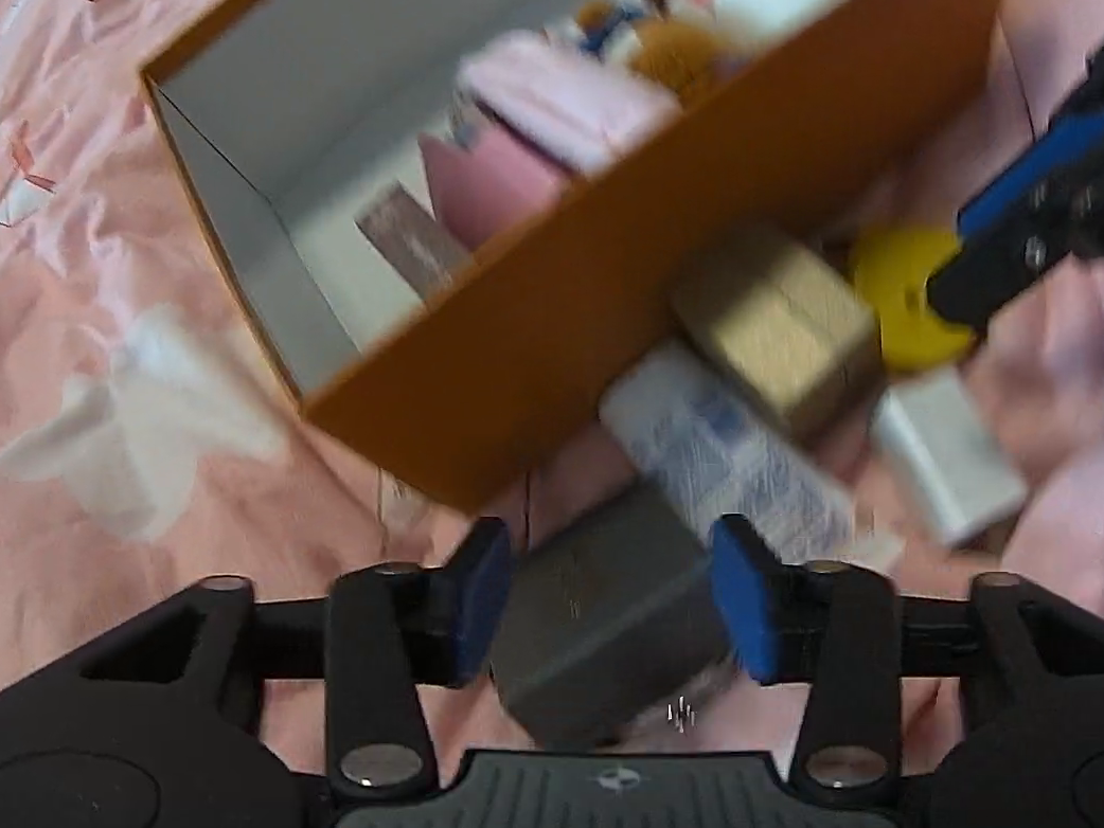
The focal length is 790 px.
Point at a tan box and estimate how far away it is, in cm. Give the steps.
Location: (783, 324)
Edge pixels: (731, 381), (839, 274)
Apparent size = sqrt((839 - 731)^2 + (381 - 274)^2) = 152 px
Real size ≈ 4.9 cm
Distance = focal length * real size / apparent size = 790 * 4.9 / 152 = 25.5 cm
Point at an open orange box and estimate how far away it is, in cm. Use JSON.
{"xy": [613, 319], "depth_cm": 25.5}
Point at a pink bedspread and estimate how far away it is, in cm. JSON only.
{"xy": [31, 298], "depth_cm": 35.7}
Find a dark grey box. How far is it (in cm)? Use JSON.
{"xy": [603, 626], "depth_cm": 21.2}
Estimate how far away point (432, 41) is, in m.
0.38
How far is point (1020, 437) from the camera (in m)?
0.26
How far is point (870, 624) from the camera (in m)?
0.09
